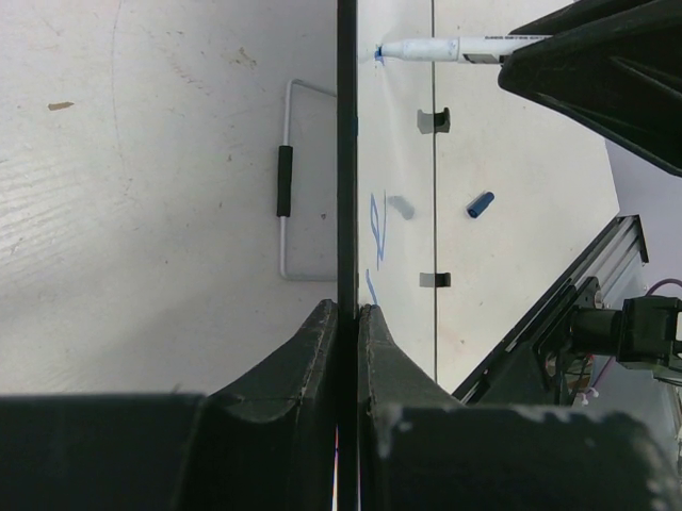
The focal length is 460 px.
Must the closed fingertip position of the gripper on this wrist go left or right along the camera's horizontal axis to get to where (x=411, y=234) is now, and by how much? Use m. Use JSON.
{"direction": "right", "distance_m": 0.063}

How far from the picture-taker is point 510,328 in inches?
20.94

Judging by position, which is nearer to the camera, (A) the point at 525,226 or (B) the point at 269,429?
(B) the point at 269,429

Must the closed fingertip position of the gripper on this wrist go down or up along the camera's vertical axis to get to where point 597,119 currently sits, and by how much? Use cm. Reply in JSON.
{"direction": "up", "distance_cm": 6.9}

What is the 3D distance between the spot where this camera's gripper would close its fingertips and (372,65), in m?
0.088

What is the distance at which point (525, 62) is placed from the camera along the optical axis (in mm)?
159

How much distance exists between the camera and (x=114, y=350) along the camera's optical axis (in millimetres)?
272

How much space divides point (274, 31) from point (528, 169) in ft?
1.184

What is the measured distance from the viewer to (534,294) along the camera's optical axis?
0.565 metres

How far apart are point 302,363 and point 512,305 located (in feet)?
1.607

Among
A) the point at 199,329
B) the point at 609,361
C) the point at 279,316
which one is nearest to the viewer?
the point at 199,329

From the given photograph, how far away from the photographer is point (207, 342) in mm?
305

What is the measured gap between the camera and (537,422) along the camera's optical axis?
0.032 metres

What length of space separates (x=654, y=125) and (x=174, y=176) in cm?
25.9

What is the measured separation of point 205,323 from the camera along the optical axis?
30.5 cm

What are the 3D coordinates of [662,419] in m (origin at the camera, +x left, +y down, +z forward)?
(-0.609, 0.312, 0.828)

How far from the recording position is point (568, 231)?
2.057 feet

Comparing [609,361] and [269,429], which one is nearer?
[269,429]

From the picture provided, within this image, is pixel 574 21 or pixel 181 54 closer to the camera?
pixel 574 21

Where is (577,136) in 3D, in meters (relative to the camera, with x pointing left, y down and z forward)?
(-0.345, -0.173, 0.653)

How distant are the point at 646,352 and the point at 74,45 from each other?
0.596 meters

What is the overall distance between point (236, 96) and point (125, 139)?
8.3 cm

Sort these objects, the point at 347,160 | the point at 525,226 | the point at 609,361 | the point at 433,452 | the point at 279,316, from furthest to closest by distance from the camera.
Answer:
1. the point at 609,361
2. the point at 525,226
3. the point at 279,316
4. the point at 347,160
5. the point at 433,452

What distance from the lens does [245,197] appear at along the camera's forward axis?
0.328m

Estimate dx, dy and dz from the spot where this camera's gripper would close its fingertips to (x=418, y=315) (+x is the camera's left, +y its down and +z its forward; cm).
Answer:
(-6.9, 3.7, 27.3)

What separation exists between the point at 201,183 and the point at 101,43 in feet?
0.316

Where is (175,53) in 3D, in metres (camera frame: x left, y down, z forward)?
(0.106, -0.130, 0.302)
